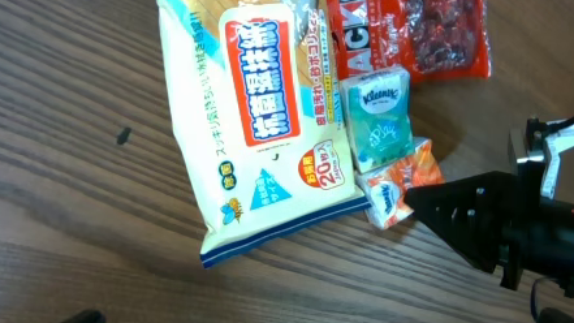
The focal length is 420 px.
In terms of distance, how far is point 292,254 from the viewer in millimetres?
342

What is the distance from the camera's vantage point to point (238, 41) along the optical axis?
27.9 centimetres

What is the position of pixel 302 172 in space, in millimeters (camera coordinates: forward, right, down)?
(315, 12, 8)

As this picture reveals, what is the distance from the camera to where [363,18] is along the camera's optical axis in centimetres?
32.9

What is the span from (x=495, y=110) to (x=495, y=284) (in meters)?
0.185

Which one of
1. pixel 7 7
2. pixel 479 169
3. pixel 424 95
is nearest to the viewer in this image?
pixel 7 7

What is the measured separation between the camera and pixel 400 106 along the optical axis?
32.8 centimetres

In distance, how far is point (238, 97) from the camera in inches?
11.40

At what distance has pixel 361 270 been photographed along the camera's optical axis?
1.203 feet

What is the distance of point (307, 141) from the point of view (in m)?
0.314

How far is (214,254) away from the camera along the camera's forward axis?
0.298 metres

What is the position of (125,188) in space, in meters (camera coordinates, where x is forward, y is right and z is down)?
(0.295, -0.108, 0.018)

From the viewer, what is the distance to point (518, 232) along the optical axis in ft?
0.884

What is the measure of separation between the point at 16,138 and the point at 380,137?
246 mm

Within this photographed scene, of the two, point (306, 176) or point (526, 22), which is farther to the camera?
point (526, 22)

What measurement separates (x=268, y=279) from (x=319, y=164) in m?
0.101

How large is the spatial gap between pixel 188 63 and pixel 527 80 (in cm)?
35.1

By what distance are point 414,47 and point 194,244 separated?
23.1 centimetres

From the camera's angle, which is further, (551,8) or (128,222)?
(551,8)

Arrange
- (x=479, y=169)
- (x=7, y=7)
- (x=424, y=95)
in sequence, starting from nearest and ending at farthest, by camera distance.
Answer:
1. (x=7, y=7)
2. (x=424, y=95)
3. (x=479, y=169)

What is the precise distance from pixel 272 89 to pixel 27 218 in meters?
0.176

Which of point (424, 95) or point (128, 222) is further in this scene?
point (424, 95)

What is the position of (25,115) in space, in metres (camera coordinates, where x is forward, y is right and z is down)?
(0.273, -0.159, -0.028)
